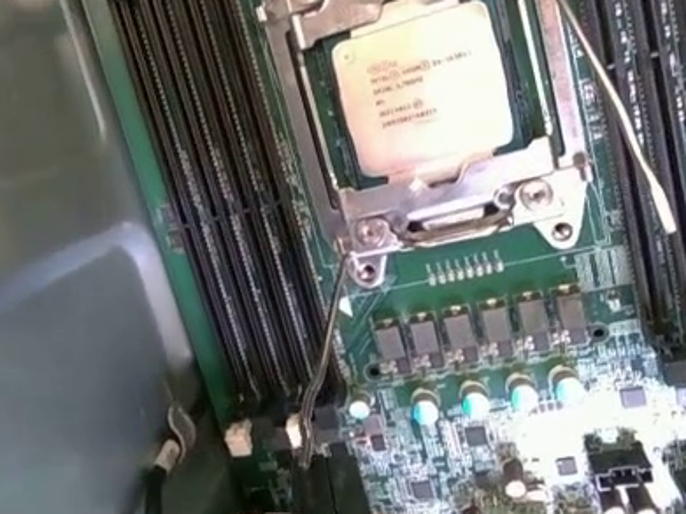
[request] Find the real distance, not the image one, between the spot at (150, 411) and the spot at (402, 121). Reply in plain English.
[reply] The estimated distance from the spot at (402, 121) to the spot at (150, 411) is 4.4 inches.
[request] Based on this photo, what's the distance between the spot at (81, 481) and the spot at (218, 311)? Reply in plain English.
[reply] distance from the spot at (81, 481) to the spot at (218, 311) is roughly 2.9 inches
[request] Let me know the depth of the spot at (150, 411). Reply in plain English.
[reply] The distance between the camera and the spot at (150, 411) comes out to 8.0 inches.
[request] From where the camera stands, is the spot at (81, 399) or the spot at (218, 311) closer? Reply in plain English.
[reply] Of the spot at (81, 399) and the spot at (218, 311), nearest the camera position is the spot at (81, 399).
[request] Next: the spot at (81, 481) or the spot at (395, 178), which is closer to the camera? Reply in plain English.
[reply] Between the spot at (81, 481) and the spot at (395, 178), the one more in the foreground is the spot at (81, 481).
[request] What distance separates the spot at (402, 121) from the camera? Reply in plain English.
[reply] The spot at (402, 121) sits 7.6 inches from the camera.
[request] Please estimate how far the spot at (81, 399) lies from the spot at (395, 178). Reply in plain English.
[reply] Straight-line distance, the spot at (81, 399) to the spot at (395, 178): 4.1 inches.
